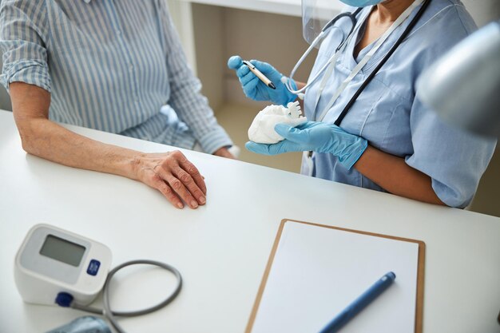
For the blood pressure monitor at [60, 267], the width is 10.6 cm.
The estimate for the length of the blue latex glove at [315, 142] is 20.6 cm.
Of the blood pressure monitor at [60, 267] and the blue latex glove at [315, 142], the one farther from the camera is the blue latex glove.
